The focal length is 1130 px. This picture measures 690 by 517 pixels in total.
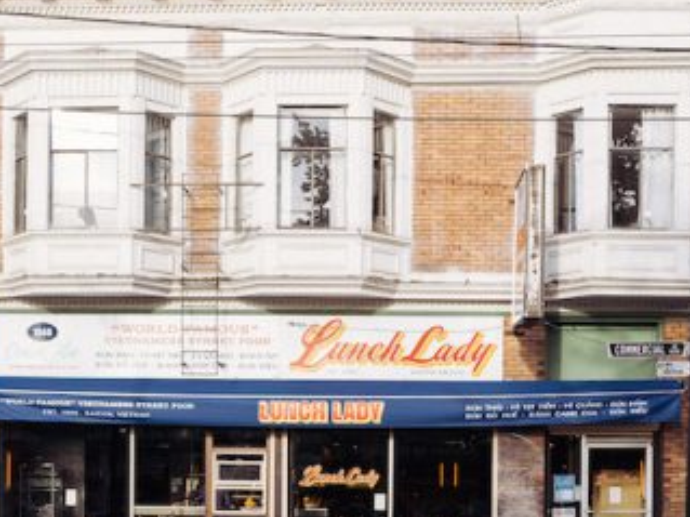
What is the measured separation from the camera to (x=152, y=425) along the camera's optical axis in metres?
15.4

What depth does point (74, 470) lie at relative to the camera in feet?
52.1

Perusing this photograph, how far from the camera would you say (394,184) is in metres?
15.8

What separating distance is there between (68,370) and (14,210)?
2415 millimetres

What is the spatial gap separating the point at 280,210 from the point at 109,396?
3.42m

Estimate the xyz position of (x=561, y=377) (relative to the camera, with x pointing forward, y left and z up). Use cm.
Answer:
(1553, -298, -164)

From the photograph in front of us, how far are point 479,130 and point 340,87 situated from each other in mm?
2030

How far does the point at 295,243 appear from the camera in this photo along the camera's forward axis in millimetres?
15261

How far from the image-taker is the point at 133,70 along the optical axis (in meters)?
15.7

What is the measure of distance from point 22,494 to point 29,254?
345 centimetres

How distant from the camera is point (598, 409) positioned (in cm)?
1495

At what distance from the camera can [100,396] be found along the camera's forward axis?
1509 centimetres

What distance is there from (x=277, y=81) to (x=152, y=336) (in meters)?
3.94

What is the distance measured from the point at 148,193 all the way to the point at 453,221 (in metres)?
4.30

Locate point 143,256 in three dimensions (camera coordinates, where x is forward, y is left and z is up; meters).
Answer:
(15.44, 2.75, 0.03)

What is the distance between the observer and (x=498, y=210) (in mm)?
15675

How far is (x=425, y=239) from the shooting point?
1574cm

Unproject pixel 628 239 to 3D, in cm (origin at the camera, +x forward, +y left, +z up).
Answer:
(1505, -377, 26)
